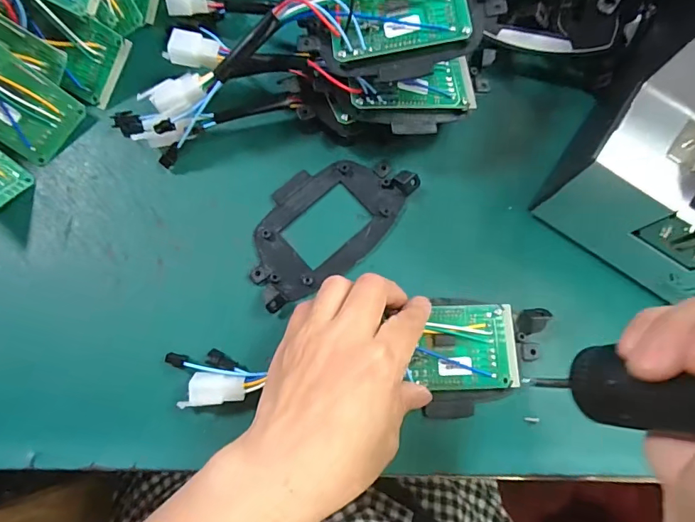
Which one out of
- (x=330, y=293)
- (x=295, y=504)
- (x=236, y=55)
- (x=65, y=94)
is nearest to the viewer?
(x=295, y=504)

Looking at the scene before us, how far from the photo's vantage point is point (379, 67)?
0.247m

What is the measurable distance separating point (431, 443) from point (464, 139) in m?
0.197

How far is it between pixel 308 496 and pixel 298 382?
4.7 centimetres

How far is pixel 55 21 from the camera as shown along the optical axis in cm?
27.6

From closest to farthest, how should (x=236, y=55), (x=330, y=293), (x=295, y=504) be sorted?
(x=295, y=504)
(x=330, y=293)
(x=236, y=55)

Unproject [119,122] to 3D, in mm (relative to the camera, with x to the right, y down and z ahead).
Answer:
(-150, -91, 289)

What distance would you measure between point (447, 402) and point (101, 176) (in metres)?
0.264

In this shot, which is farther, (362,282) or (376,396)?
(362,282)

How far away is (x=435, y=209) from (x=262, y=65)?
14.2 cm

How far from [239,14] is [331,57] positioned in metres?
0.119

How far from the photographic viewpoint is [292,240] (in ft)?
0.935

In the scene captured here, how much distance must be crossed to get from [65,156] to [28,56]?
0.062 meters

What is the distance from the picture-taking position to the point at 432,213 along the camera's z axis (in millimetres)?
294

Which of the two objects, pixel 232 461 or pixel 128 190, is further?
pixel 128 190

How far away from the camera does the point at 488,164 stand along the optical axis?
0.299 meters

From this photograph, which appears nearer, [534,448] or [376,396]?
[376,396]

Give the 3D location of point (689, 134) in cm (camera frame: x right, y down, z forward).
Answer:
(16.9, -6.3, 21.8)

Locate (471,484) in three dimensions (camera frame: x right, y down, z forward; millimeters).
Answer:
(122, 221, 435)

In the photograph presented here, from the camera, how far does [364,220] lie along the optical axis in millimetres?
289

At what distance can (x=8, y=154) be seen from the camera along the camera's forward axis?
0.280 meters

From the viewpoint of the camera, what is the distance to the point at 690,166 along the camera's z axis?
0.216m

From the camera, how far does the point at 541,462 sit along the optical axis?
0.849 ft
